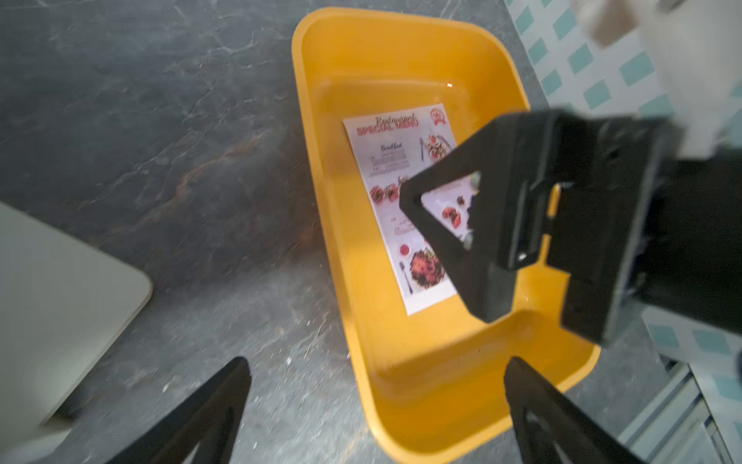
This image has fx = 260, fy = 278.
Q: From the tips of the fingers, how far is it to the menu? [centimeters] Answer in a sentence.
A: The gap is 25.5 cm.
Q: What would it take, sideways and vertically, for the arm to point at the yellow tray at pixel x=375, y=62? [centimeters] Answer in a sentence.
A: I'd say 0.1 cm to the right and 10.9 cm up.
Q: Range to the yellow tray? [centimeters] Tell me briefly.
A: 28.7 cm.
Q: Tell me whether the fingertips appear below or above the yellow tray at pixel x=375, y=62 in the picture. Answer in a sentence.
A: The fingertips appear below the yellow tray at pixel x=375, y=62 in the picture.
